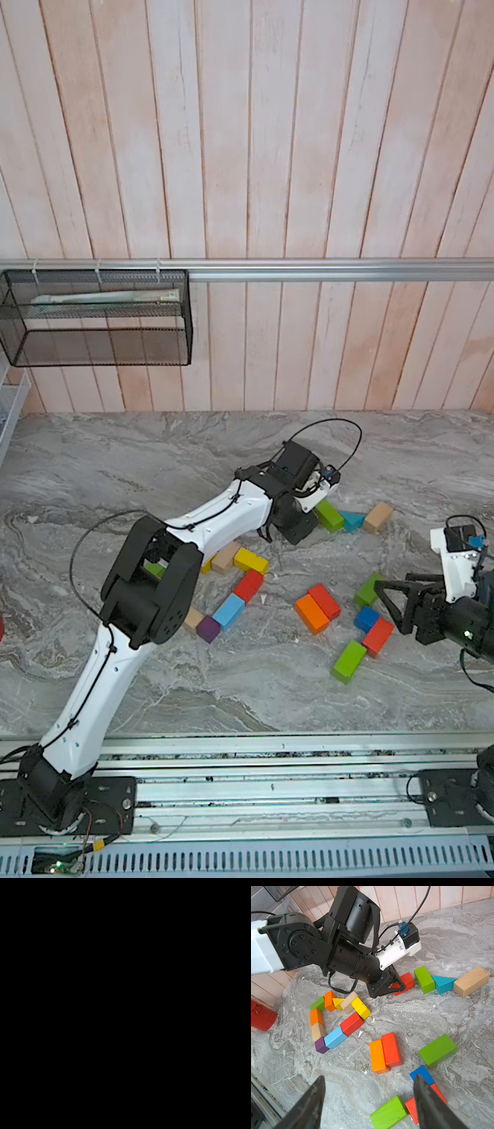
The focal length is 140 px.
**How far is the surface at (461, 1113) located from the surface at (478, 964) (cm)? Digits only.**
29

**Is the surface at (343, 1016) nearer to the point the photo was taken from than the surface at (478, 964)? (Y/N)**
N

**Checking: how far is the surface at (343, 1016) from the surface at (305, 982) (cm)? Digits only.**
34

